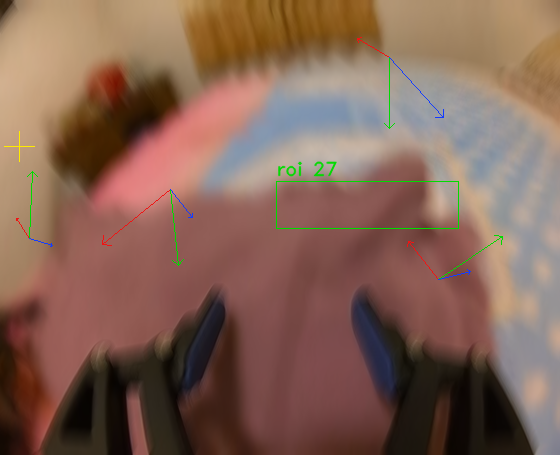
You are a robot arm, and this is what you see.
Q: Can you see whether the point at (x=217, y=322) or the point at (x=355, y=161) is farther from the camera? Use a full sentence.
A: Between the point at (x=217, y=322) and the point at (x=355, y=161), the one lying at greater depth is the point at (x=355, y=161).
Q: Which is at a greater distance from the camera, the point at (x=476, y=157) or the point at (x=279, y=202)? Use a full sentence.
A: Between the point at (x=279, y=202) and the point at (x=476, y=157), the one that lies farther from the camera is the point at (x=476, y=157).
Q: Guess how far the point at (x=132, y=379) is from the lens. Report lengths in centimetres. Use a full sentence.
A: The estimated depth of the point at (x=132, y=379) from the camera is 5.8 cm.
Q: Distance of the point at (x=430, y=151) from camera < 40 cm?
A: Yes.
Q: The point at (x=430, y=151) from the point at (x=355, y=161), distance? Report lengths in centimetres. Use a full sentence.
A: The point at (x=430, y=151) and the point at (x=355, y=161) sit about 11.2 cm from each other.
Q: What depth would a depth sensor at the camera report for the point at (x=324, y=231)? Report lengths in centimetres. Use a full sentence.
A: The point at (x=324, y=231) appears at a camera distance of 16.4 cm.
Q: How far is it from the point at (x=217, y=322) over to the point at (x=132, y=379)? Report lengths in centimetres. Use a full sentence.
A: The 3D distance between the point at (x=217, y=322) and the point at (x=132, y=379) comes to 5.1 cm.
